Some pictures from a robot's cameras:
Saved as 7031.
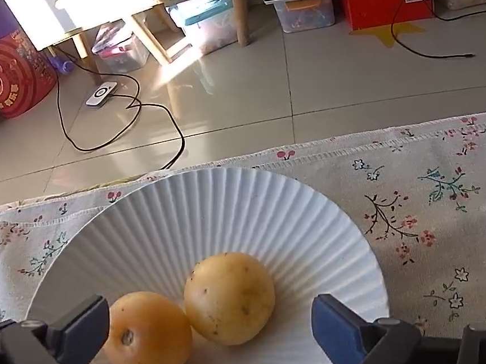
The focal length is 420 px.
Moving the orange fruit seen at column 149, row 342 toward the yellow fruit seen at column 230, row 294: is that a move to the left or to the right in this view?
right
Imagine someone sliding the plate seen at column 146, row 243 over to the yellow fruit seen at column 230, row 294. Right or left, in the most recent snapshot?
right
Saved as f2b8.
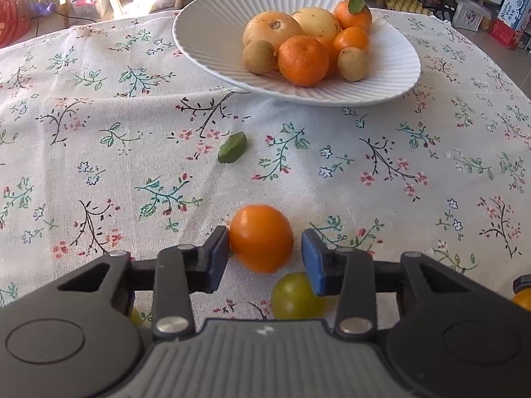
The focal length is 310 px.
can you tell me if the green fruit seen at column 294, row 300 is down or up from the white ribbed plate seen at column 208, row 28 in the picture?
down
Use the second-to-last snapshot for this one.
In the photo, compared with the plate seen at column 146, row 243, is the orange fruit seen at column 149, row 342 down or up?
down
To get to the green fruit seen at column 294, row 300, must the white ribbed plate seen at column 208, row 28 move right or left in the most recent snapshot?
right
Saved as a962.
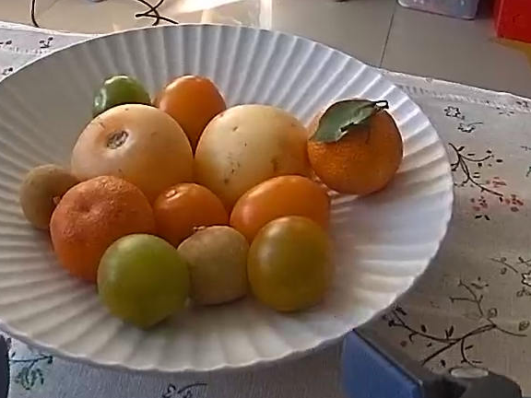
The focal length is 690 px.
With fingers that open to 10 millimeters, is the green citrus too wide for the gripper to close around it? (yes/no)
Yes
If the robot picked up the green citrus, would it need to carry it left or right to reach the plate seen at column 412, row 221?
right
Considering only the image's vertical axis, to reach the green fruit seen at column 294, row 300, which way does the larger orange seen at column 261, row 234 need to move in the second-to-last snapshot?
down
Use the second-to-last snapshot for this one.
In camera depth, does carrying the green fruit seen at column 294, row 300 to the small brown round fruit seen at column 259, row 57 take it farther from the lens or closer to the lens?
farther
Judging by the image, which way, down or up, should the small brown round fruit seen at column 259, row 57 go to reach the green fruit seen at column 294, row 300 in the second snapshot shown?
down
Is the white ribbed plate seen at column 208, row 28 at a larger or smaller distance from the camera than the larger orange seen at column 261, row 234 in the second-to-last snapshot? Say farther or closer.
farther
